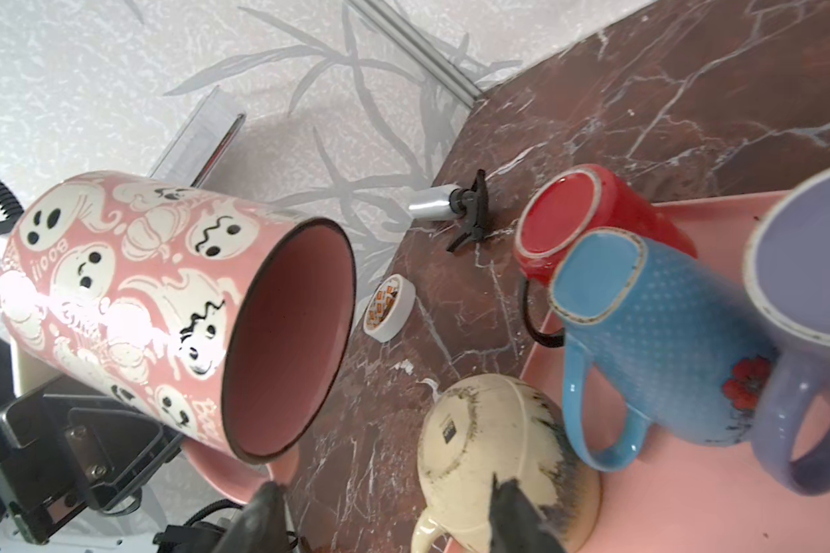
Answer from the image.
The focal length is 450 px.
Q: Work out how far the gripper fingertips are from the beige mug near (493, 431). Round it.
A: 18cm
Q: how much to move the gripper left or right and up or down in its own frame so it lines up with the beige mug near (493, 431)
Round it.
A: 7cm right, then 12cm down
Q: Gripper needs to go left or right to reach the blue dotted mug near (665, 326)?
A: right
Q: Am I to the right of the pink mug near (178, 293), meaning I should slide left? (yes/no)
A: yes
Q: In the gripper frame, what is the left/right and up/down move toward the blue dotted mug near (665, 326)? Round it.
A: 13cm right, then 3cm down
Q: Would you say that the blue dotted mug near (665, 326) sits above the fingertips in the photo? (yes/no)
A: yes
